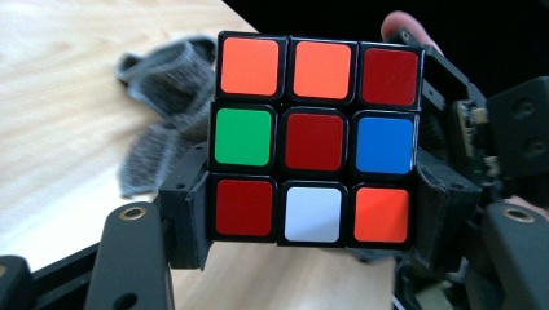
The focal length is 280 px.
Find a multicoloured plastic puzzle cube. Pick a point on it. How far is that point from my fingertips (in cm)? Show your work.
Where the fingertips would meet: at (298, 173), depth ≈ 11.4 cm
Multicoloured plastic puzzle cube: at (317, 105), depth ≈ 8.0 cm
Ahead = object depth - fingertip depth = 8.0 - 11.4 = -3.4 cm
Right of the fingertips ≈ 0.3 cm
Down from the fingertips ≈ -2.2 cm
Total distance = sqrt(ahead^2 + right^2 + down^2) = sqrt((-3.4)^2 + 0.3^2 + (-2.2)^2) = 4.1 cm
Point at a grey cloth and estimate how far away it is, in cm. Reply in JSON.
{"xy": [166, 76], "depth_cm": 19.9}
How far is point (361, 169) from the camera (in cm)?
7.9
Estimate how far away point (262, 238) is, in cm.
8.3
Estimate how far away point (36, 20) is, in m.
0.227
